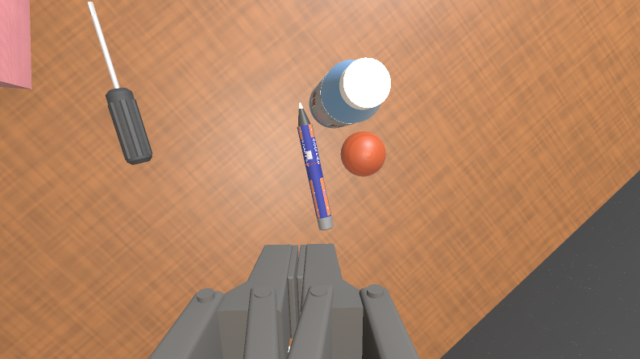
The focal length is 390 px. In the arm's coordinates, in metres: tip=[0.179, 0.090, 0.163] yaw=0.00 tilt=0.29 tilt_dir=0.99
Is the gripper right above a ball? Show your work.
Ball: pixel (363, 154)
Going straight down, the gripper lands at: (277, 197)
Offset right in the image ≈ 0.070 m
Offset up in the image ≈ 0.039 m
Image right, in the arm's axes = (cos(yaw), sin(yaw)) = (cos(0.00), sin(0.00)) = (1.000, 0.000)
Image up, in the arm's axes = (-sin(yaw), cos(yaw)) = (0.000, 1.000)
Move = offset right * image right + offset up * image up = 0.070 * (1.000, 0.000) + 0.039 * (0.000, 1.000) = (0.070, 0.039) m
Target = tip + move = (0.179, 0.090) + (0.070, 0.039) = (0.249, 0.129) m
Distance to move = sqrt(0.070^2 + 0.039^2) = 0.080 m
Lined up (within 0.02 m)? 0.080 >= 0.02, so no
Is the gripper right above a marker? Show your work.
Marker: pixel (314, 171)
Going straight down, the gripper lands at: (277, 197)
Offset right in the image ≈ 0.033 m
Offset up in the image ≈ 0.024 m
Image right, in the arm's axes = (cos(yaw), sin(yaw)) = (cos(0.00), sin(0.00)) = (1.000, 0.000)
Image up, in the arm's axes = (-sin(yaw), cos(yaw)) = (0.000, 1.000)
Move = offset right * image right + offset up * image up = 0.033 * (1.000, 0.000) + 0.024 * (0.000, 1.000) = (0.033, 0.024) m
Target = tip + move = (0.179, 0.090) + (0.033, 0.024) = (0.212, 0.114) m
Distance to move = sqrt(0.033^2 + 0.024^2) = 0.041 m
Lined up (within 0.02 m)? 0.041 >= 0.02, so no
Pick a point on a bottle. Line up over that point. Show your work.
Bottle: pixel (350, 92)
Going straight down, the gripper lands at: (277, 197)
Offset right in the image ≈ 0.041 m
Offset up in the image ≈ 0.078 m
Image right, in the arm's axes = (cos(yaw), sin(yaw)) = (cos(0.00), sin(0.00)) = (1.000, 0.000)
Image up, in the arm's axes = (-sin(yaw), cos(yaw)) = (0.000, 1.000)
Move = offset right * image right + offset up * image up = 0.041 * (1.000, 0.000) + 0.078 * (0.000, 1.000) = (0.041, 0.078) m
Target = tip + move = (0.179, 0.090) + (0.041, 0.078) = (0.220, 0.168) m
Distance to move = sqrt(0.041^2 + 0.078^2) = 0.088 m
Already lined up (within 0.02 m)? 0.088 >= 0.02, so no
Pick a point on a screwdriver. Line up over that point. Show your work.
Screwdriver: pixel (123, 110)
Going straight down, the gripper lands at: (277, 197)
Offset right in the image ≈ -0.116 m
Offset up in the image ≈ 0.074 m
Image right, in the arm's axes = (cos(yaw), sin(yaw)) = (cos(0.00), sin(0.00)) = (1.000, 0.000)
Image up, in the arm's axes = (-sin(yaw), cos(yaw)) = (0.000, 1.000)
Move = offset right * image right + offset up * image up = -0.116 * (1.000, 0.000) + 0.074 * (0.000, 1.000) = (-0.116, 0.074) m
Target = tip + move = (0.179, 0.090) + (-0.116, 0.074) = (0.063, 0.164) m
Distance to move = sqrt((-0.116)^2 + 0.074^2) = 0.138 m
Already lined up (within 0.02 m)? 0.138 >= 0.02, so no
